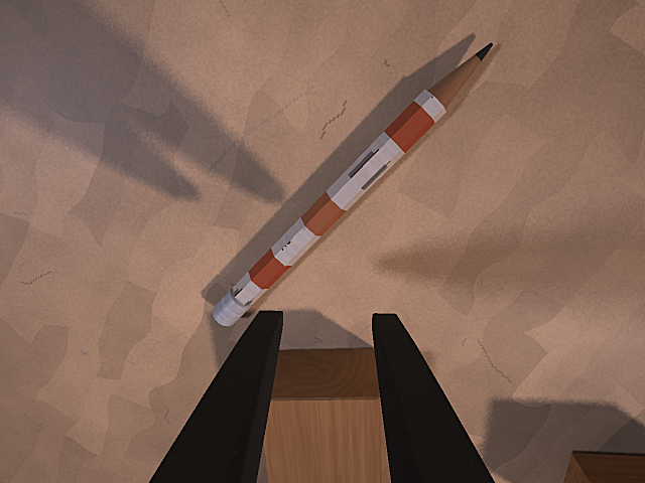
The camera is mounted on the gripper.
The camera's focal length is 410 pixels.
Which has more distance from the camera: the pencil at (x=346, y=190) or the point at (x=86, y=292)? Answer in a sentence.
Of the point at (x=86, y=292) and the pencil at (x=346, y=190), the one farther from the camera is the point at (x=86, y=292).
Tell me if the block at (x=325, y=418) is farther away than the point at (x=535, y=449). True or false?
false
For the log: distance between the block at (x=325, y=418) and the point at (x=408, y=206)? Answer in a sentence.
Measured point to point, the block at (x=325, y=418) and the point at (x=408, y=206) are 0.069 meters apart.
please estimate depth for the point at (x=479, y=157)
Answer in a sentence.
Relative to the camera, the point at (x=479, y=157) sits at a depth of 0.121 meters.
